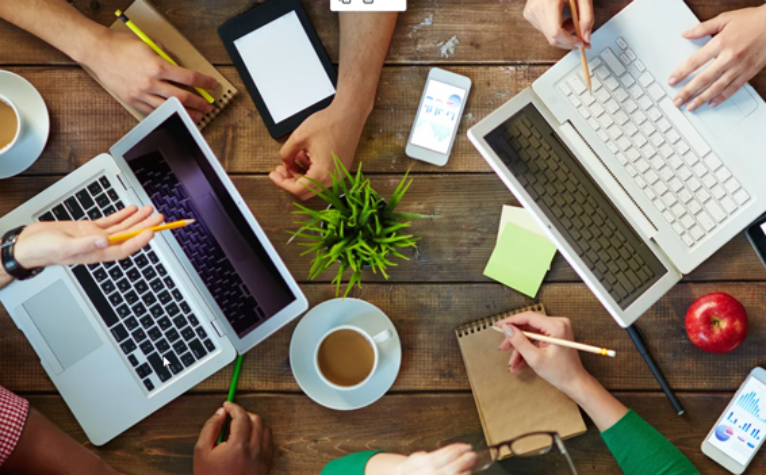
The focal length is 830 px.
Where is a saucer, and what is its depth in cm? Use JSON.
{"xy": [322, 326], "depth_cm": 111.8}
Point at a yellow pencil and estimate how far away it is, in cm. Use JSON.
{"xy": [566, 343], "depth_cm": 106.2}
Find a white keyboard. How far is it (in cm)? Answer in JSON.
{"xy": [654, 144], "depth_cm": 105.5}
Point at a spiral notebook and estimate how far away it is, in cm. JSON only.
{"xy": [512, 390], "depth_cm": 112.0}
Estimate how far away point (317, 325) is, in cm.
111.8
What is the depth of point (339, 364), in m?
1.095
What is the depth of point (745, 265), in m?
1.133
